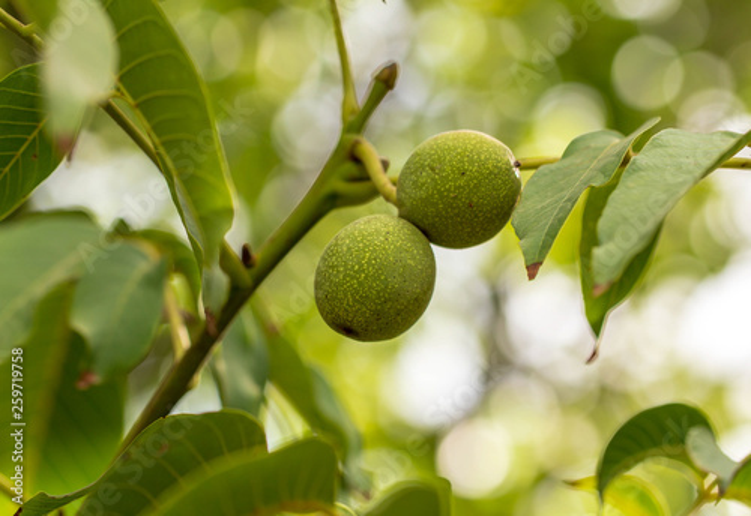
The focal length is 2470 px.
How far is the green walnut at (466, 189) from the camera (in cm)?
81.8
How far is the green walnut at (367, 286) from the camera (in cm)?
81.1
